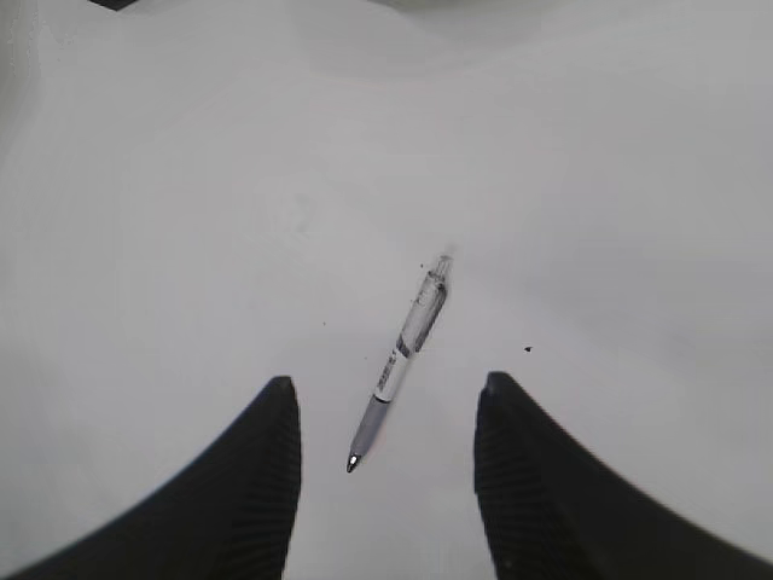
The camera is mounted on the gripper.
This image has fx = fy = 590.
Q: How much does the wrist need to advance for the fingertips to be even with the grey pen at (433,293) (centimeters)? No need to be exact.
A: roughly 20 centimeters
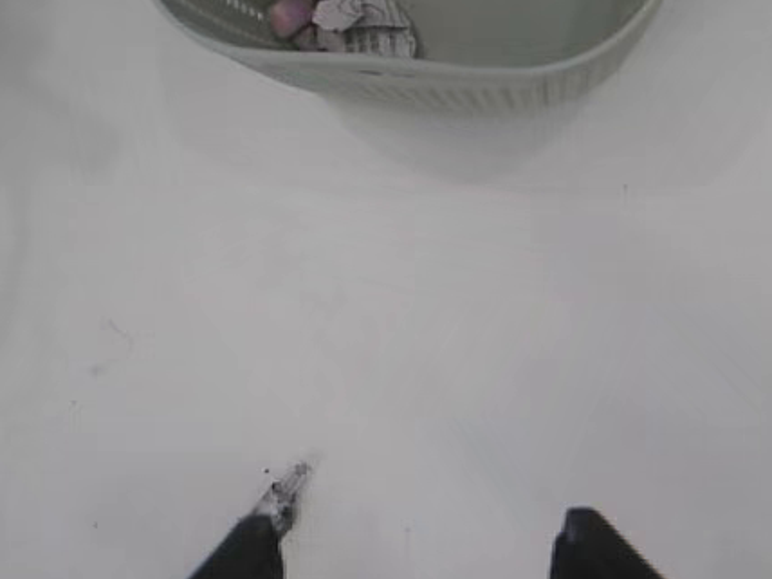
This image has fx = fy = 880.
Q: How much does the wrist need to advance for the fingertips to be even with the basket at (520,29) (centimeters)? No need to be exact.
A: roughly 24 centimeters
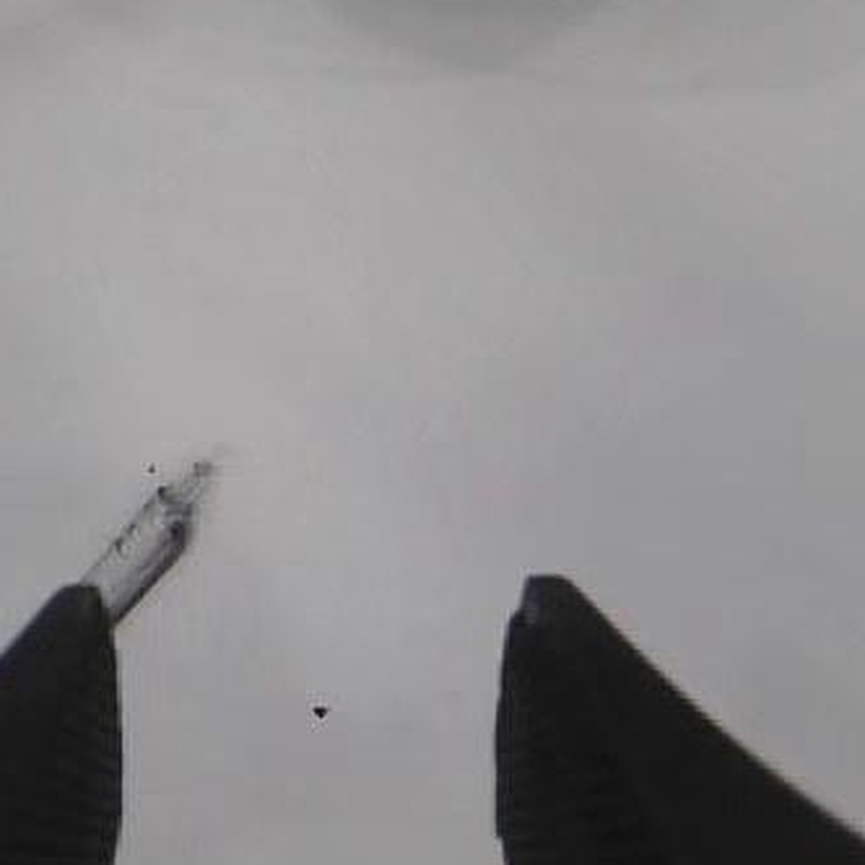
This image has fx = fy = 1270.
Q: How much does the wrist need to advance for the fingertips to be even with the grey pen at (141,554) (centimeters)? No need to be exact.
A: roughly 18 centimeters
